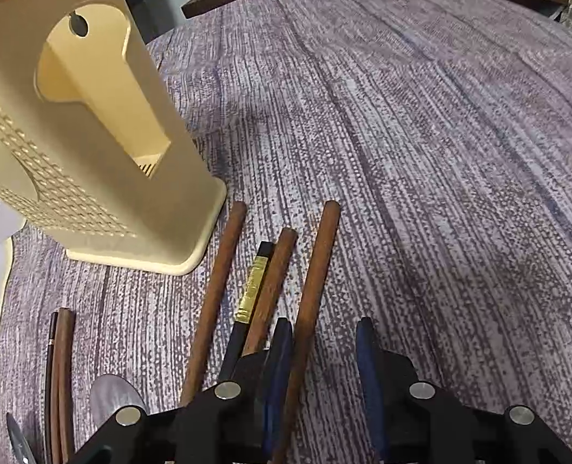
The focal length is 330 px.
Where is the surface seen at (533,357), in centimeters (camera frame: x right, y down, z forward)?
(9.4, 4.8, 9.5)

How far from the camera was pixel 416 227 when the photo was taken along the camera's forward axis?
14.2 cm

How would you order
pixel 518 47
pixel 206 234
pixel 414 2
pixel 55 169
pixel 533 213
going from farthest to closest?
1. pixel 414 2
2. pixel 518 47
3. pixel 206 234
4. pixel 533 213
5. pixel 55 169

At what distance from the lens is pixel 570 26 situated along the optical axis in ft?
1.078

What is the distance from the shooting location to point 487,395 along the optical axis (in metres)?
0.095

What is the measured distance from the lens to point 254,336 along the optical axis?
133 millimetres

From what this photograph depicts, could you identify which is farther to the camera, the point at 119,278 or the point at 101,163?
the point at 119,278

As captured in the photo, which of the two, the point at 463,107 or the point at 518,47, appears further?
the point at 518,47

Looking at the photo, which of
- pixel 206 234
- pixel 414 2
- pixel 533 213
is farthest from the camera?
pixel 414 2

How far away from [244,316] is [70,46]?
0.521 feet

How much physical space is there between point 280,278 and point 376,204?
0.057 metres

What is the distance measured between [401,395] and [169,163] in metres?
0.132

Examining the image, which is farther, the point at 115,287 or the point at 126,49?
the point at 115,287

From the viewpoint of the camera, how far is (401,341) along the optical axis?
0.118m

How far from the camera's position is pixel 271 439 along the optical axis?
65 mm

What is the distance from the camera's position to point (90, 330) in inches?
6.60

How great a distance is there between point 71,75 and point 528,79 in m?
0.291

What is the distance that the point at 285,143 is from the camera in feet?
0.644

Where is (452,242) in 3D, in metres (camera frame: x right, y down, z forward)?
(0.072, 0.004, 0.132)

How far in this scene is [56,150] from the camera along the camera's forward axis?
0.093 m

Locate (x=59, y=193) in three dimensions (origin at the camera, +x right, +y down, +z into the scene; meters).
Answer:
(-0.101, -0.018, 0.122)

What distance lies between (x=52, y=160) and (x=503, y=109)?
0.770 feet

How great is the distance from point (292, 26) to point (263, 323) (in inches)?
12.29
